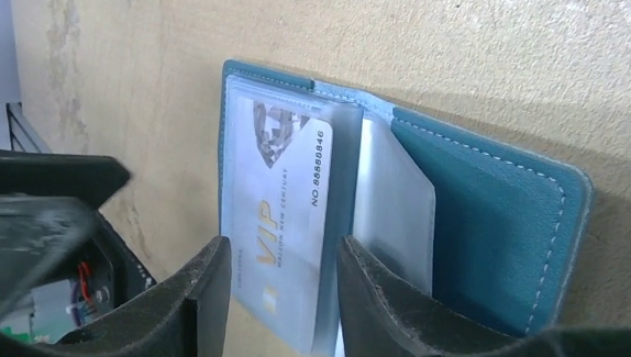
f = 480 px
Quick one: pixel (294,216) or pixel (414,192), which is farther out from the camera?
Pixel (294,216).
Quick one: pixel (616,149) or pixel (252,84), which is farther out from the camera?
Pixel (252,84).
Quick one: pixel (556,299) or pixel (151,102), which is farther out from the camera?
Pixel (151,102).
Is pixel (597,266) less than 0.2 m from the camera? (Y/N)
Y.
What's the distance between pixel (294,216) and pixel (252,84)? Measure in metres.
0.05 m.
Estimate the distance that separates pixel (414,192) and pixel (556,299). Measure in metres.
0.04 m.
